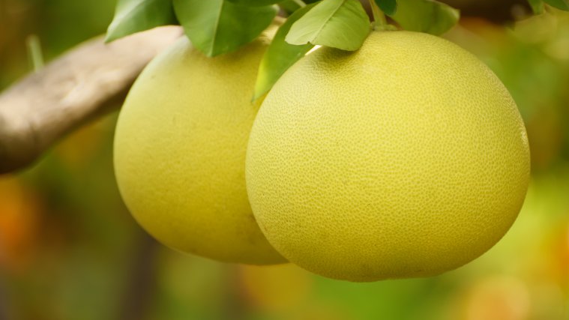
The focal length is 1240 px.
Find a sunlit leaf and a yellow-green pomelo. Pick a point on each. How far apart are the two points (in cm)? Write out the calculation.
Sunlit leaf: at (217, 11), depth ≈ 76.2 cm
Yellow-green pomelo: at (388, 160), depth ≈ 65.4 cm
Offset across the image ≈ 13.6 cm
Depth offset = 76.2 - 65.4 = 10.8 cm
Straight-line distance = √(offset across the image² + depth offset²) = √(13.6² + 10.8²) = 17.4 cm
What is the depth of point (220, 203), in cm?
75.3
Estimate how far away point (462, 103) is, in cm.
67.7
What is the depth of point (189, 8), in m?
0.780
